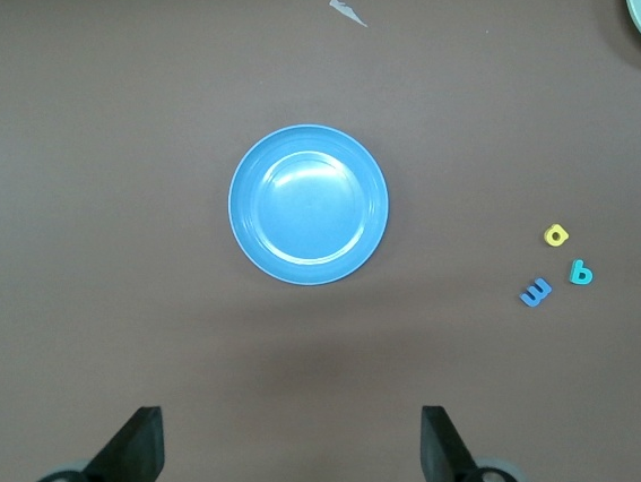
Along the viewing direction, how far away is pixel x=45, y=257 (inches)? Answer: 22.8 in
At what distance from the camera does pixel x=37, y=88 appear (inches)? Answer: 21.9 in
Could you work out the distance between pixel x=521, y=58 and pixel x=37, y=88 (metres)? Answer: 0.610 m
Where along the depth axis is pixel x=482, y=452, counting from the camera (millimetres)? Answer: 591 mm
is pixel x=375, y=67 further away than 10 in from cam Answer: Yep
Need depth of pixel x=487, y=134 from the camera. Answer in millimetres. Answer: 552 mm
